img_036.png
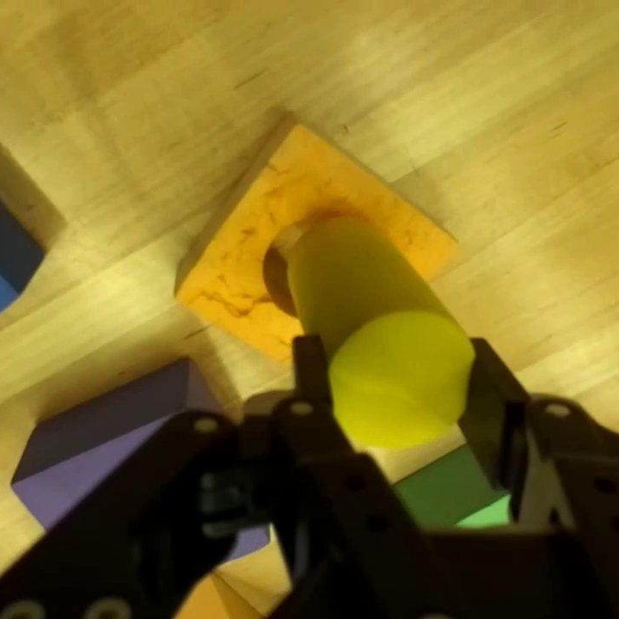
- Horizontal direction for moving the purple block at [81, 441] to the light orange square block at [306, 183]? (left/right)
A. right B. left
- A. right
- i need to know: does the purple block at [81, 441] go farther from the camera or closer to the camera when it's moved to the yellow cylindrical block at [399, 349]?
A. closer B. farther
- A. closer
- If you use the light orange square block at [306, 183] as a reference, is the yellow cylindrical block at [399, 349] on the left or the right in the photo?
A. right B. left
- A. right
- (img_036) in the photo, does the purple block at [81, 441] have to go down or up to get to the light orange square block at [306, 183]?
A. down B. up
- B. up
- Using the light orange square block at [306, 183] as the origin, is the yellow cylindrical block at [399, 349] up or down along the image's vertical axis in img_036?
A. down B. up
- A. down
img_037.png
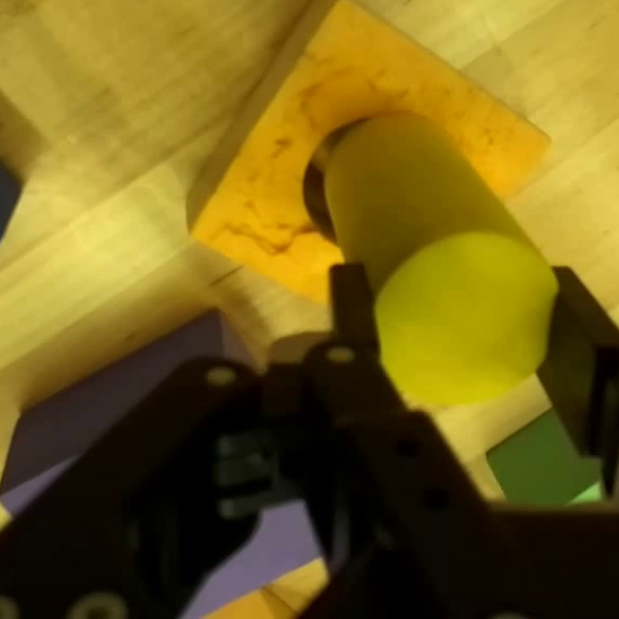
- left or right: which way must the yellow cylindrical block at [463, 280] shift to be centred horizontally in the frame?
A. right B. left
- B. left
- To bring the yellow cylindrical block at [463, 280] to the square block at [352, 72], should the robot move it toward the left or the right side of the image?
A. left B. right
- A. left
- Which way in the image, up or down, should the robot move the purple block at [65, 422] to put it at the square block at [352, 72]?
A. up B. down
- A. up
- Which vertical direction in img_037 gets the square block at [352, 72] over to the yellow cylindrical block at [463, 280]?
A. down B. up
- A. down
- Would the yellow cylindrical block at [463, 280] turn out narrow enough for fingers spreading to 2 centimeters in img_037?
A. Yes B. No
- B. No
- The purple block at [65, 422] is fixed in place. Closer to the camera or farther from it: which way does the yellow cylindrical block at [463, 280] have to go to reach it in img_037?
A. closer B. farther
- B. farther
